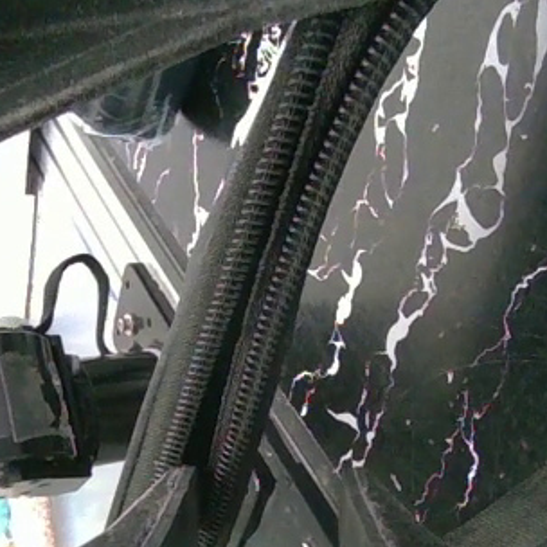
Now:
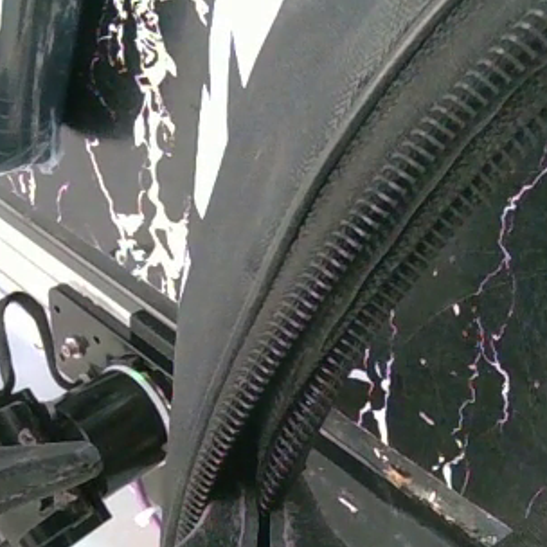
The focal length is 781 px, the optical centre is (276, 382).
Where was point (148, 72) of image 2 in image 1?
[259, 81]
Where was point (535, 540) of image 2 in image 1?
out of view
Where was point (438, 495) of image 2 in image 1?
out of view
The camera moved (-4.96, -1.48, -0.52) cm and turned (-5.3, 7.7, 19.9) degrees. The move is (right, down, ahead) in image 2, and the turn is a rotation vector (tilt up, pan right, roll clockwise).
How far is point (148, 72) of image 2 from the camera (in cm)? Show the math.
Same point in image 1: (259, 81)
Lens distortion: small
Corrected for the turn = (259, 81) rotated by (5.3, -7.7, -19.9) degrees = (31, 33)
Parallax in x = 31 - 148 = -117 px
Pixels from centre = 31 - 276 = -245 px
Depth = (focal length × move right - pixels from centre × move ahead) / parallax = (781 × (-4.96) - (-245) × (-0.52)) / (-117) = (-3873.76 - 127.4) / (-117) = -4001.16 / (-117) = 34.2 cm
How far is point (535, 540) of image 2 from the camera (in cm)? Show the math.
Same point in image 1: out of view, so can't triangulate
Depth ≈ 29.8 cm
